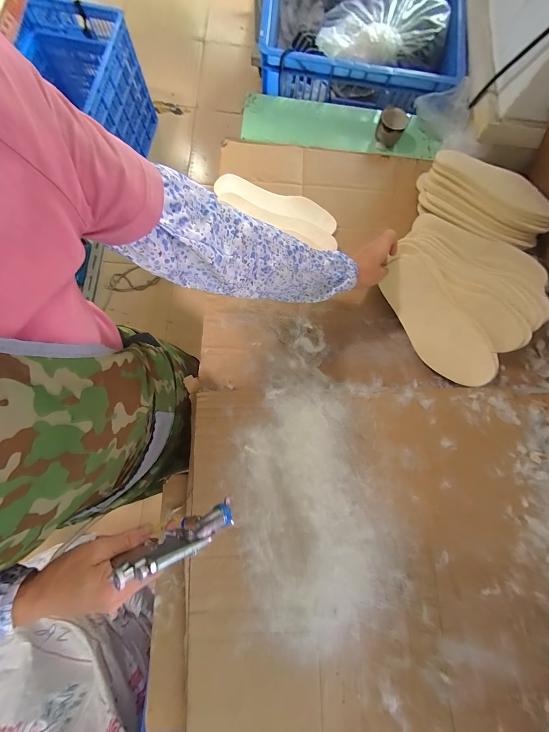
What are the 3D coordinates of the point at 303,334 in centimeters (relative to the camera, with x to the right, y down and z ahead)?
(5.7, -6.1, 52.3)

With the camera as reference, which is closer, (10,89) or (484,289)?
(10,89)

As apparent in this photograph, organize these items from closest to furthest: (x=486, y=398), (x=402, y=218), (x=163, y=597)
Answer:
1. (x=163, y=597)
2. (x=486, y=398)
3. (x=402, y=218)

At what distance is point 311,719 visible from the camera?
1.239 feet

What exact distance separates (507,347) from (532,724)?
0.555 metres

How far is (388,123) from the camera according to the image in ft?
1.951

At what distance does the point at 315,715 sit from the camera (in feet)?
1.237

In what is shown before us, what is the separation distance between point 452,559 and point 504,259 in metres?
0.536

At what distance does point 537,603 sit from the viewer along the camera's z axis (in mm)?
403

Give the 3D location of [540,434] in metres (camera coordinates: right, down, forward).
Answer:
(0.464, 0.119, 0.460)

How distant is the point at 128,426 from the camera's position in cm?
27.8

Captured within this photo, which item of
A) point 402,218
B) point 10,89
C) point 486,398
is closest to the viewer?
point 10,89

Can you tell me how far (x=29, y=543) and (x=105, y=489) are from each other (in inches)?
2.88

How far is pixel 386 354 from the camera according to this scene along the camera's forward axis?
1.734ft

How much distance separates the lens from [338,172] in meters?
0.593

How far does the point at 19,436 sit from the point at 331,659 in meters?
0.510

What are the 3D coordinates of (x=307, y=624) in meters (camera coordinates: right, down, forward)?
(0.049, 0.388, 0.397)

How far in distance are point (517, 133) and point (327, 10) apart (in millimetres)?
596

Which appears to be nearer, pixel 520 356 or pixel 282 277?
pixel 282 277

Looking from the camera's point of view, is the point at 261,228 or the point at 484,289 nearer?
the point at 261,228

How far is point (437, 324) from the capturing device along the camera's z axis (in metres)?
0.498

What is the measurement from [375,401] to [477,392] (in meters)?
0.186

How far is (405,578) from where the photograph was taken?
16.25 inches
